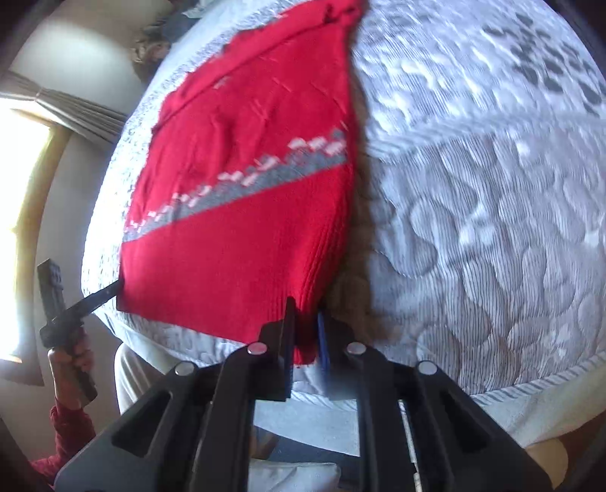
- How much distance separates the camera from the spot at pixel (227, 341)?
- 15.2 centimetres
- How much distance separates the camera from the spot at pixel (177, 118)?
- 32.5 centimetres
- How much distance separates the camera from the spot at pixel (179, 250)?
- 20.0 centimetres
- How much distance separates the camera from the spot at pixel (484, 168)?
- 8.6 centimetres
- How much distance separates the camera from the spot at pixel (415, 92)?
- 11.0 centimetres
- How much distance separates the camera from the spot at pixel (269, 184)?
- 15.2 centimetres
